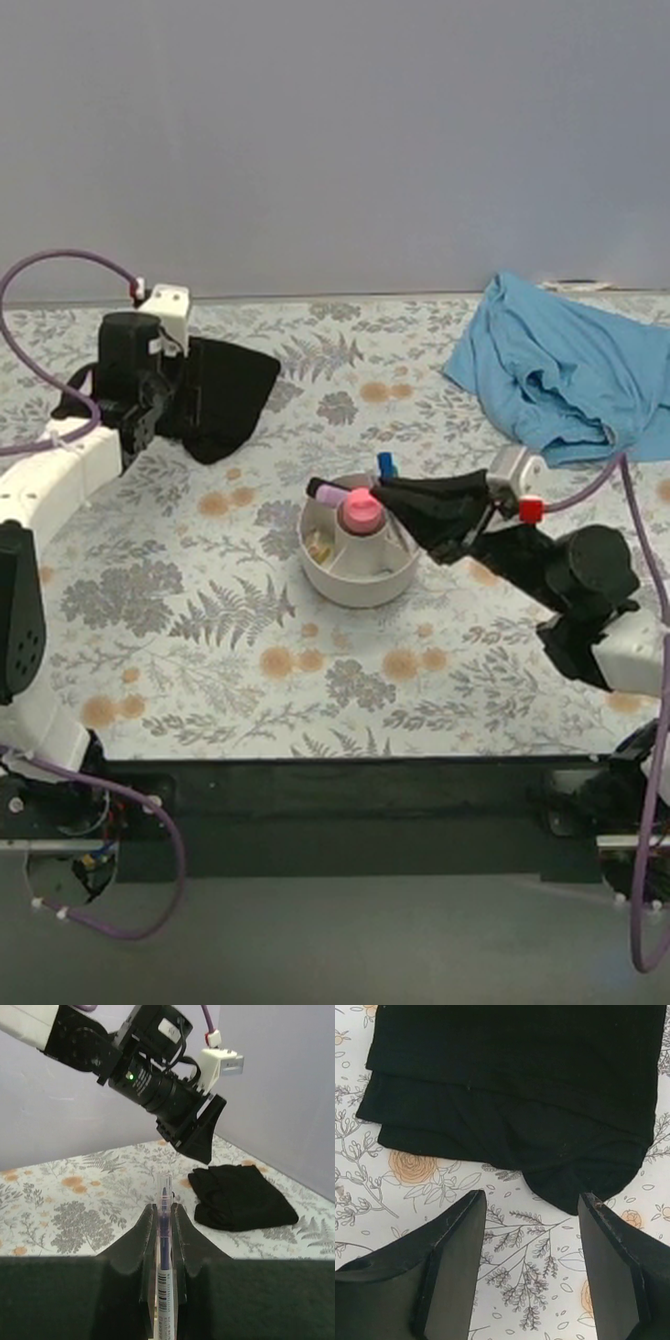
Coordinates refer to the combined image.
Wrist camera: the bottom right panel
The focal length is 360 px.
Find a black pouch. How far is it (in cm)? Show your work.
Pixel: (515, 1062)
Opposite edges: (373, 1042), (657, 1093)
Size in the image = √((657 − 373)² + (1093 − 1042)²) = 289 px
True size ≈ 21.7 cm
Distance from the camera = focal length × true size / size in the image = 360 × 21.7 / 289 = 27.0 cm
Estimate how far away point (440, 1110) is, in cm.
26.6
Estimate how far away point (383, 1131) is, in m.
0.276
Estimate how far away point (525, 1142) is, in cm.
26.0
